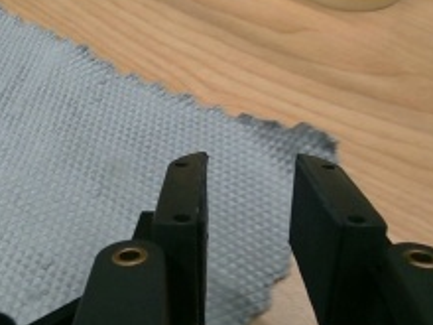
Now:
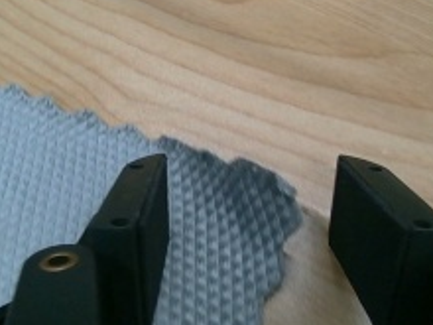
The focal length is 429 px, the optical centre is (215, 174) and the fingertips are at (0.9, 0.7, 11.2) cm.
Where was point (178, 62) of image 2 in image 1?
[245, 68]
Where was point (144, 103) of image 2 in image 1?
[221, 93]
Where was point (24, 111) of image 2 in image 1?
[140, 91]
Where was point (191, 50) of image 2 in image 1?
[255, 61]
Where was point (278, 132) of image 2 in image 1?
[318, 118]
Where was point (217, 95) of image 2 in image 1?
[274, 91]
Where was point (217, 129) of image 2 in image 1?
[276, 112]
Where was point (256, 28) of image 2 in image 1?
[303, 51]
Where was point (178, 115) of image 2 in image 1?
[246, 102]
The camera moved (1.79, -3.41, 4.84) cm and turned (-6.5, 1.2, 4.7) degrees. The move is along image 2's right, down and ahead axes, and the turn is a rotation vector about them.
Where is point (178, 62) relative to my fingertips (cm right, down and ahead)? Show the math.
In image 1: (245, 68)
Lens distortion: small
With the camera's turn undone = (245, 68) rotated by (6.5, -1.2, -4.7) degrees = (226, 13)
Shift in y = 13 - 62 = -49 px
Pixels from centre = 13 - 174 = -161 px
Depth = (focal length * move down - pixels from centre * move ahead) / shift = (429 * (-3.41) - (-161) * 4.84) / (-49) = (-1462.89 - (-779.24)) / (-49) = -683.65 / (-49) = 14.0 cm
Right of the camera = (x - centre x) * depth / focal length = (178 - 215) * 14.0 / 429 = -1.2 cm
Down from the camera = (y - centre y) * depth / focal length = (62 - 174) * 14.0 / 429 = -3.7 cm
From the fingertips = (right, down, depth) - fingertips = (-1.2, -3.7, 14.0) - (0.9, 0.7, 11.2) = (-2.1, -4.4, 2.8) cm
Between the fingers? no
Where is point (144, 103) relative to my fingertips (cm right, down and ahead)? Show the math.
In image 1: (221, 93)
Lens distortion: small
With the camera's turn undone = (221, 93) rotated by (6.5, -1.2, -4.7) degrees = (203, 41)
Shift in y = 41 - 103 = -62 px
Pixels from centre = 41 - 174 = -133 px
Depth = (focal length * move down - pixels from centre * move ahead) / shift = (429 * (-3.41) - (-133) * 4.84) / (-62) = (-1462.89 - (-643.72)) / (-62) = -819.17 / (-62) = 13.2 cm
Right of the camera = (x - centre x) * depth / focal length = (144 - 215) * 13.2 / 429 = -2.2 cm
Down from the camera = (y - centre y) * depth / focal length = (103 - 174) * 13.2 / 429 = -2.2 cm
From the fingertips = (right, down, depth) - fingertips = (-2.2, -2.2, 13.2) - (0.9, 0.7, 11.2) = (-3.1, -2.9, 2.0) cm
Between the fingers? no
